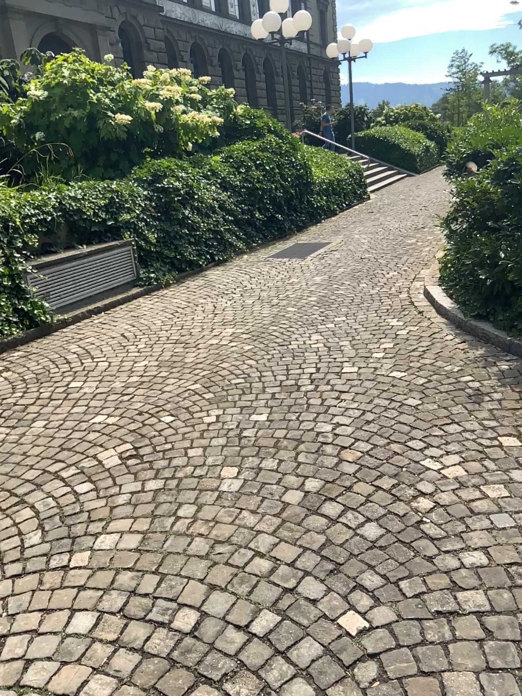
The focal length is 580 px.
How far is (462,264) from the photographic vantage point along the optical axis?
4.60 metres

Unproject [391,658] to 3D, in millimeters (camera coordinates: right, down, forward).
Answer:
(383, 924, 1688)

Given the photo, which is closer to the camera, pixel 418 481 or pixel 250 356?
pixel 418 481

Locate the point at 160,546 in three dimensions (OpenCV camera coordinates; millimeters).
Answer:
(-391, 811, 2283)

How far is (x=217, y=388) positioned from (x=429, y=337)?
5.48 ft

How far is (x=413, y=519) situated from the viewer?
2.29 meters

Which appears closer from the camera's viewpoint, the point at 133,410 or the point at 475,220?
the point at 133,410

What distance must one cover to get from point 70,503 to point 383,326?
2.88 metres

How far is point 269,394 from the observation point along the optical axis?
3.61 m

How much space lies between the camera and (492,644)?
171cm

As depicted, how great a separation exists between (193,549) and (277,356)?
86.2 inches

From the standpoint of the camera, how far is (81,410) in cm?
367

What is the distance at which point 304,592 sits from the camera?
1967 mm

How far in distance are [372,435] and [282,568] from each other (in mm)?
1068

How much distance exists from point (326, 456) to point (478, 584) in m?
1.00

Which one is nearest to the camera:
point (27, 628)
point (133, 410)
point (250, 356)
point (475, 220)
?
point (27, 628)

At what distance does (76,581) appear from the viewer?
7.03ft

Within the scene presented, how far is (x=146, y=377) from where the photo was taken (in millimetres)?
4180

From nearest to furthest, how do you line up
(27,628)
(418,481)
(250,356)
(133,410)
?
(27,628), (418,481), (133,410), (250,356)

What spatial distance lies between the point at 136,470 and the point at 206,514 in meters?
0.57

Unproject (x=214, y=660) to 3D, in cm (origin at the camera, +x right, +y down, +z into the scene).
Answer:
(-14, 97, 176)

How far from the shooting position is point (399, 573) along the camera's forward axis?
6.59 feet
